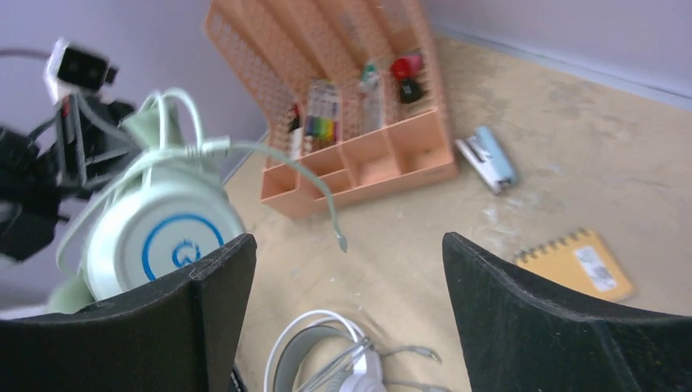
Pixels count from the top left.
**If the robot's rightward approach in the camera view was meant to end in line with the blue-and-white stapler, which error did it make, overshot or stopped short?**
stopped short

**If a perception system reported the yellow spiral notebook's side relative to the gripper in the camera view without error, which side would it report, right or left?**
right

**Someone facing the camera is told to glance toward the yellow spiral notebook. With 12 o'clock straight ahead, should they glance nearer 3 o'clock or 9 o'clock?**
9 o'clock

